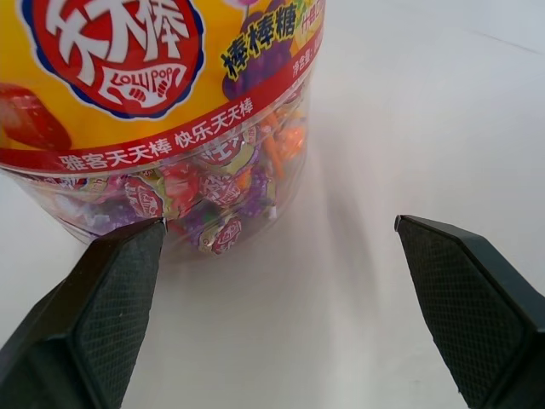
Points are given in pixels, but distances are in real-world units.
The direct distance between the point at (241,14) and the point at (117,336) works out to 2.7 inches.
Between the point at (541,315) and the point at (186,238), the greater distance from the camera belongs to the point at (186,238).
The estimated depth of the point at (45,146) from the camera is 2.8 inches.
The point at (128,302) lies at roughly 2.8 inches from the camera.
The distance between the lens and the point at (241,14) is 2.7 inches.
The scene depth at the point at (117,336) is 2.6 inches.
